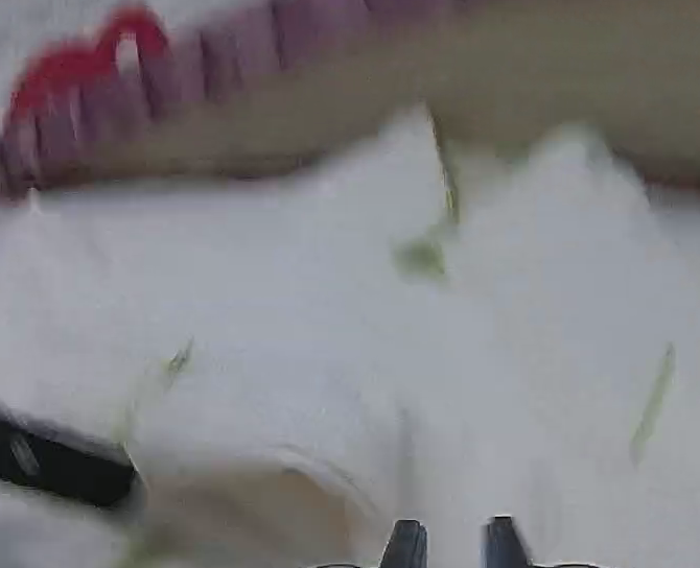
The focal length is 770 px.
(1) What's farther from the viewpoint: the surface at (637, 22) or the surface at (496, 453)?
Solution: the surface at (637, 22)
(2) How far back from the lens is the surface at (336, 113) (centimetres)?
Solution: 47.4 centimeters
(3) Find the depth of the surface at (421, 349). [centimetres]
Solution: 29.6 centimeters
